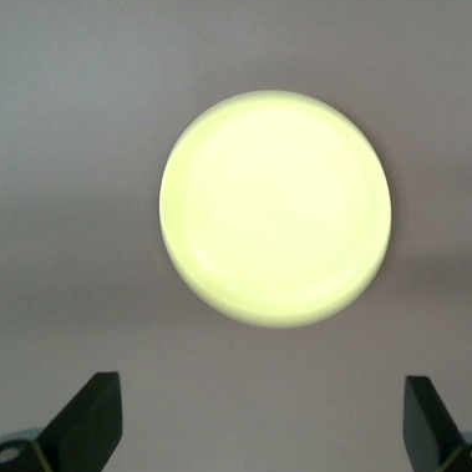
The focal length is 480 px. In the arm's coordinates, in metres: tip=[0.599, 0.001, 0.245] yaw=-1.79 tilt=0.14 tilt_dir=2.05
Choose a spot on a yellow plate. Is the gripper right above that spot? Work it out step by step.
Yellow plate: at (275, 198)
Going straight down, the gripper lands at: (315, 225)
Offset right in the picture ≈ -0.032 m
Offset up in the picture ≈ 0.021 m
Picture right, in the arm's axes = (cos(yaw), sin(yaw)) = (cos(-1.79), sin(-1.79)) = (-0.217, -0.976)
Picture up, in the arm's axes = (-sin(yaw), cos(yaw)) = (0.976, -0.217)
Move = offset right * picture right + offset up * picture up = -0.032 * (-0.217, -0.976) + 0.021 * (0.976, -0.217) = (0.027, 0.027) m
New position = tip + move = (0.599, 0.001) + (0.027, 0.027) = (0.626, 0.028) m
Distance to move = sqrt(0.027^2 + 0.027^2) = 0.038 m
Lined up (within 0.02 m)? 0.038 >= 0.02, so no
